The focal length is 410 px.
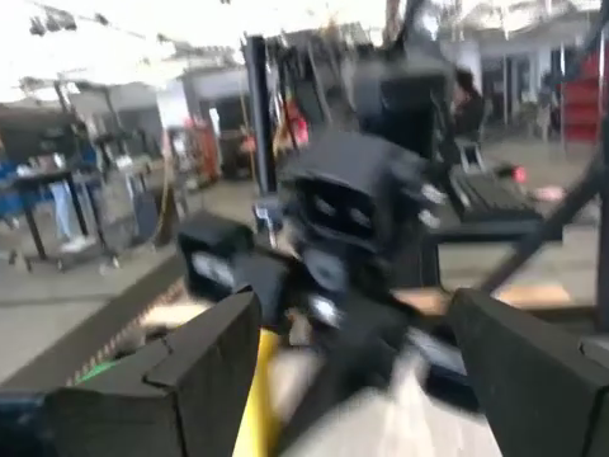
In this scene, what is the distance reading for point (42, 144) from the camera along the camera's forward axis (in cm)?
411.2

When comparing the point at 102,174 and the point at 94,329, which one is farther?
the point at 102,174

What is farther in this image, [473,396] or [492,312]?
[473,396]

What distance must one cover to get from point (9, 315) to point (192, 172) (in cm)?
257.8

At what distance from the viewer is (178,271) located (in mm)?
3773

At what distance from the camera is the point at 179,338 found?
75mm

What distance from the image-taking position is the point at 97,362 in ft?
8.06

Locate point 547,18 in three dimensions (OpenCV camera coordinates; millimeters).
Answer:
(2754, -2379, 4506)

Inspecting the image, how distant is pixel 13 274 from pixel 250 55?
171.76 inches

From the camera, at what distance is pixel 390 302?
20.1 centimetres

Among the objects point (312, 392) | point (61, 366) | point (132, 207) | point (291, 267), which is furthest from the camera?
point (132, 207)

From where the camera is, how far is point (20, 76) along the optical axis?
15.263 ft

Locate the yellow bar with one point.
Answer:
[253,396]

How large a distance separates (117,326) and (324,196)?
9.951 feet

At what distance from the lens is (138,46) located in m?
4.80

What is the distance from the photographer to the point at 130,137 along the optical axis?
5024mm

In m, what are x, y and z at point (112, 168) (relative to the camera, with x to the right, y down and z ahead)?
(-2.178, -0.683, 4.751)
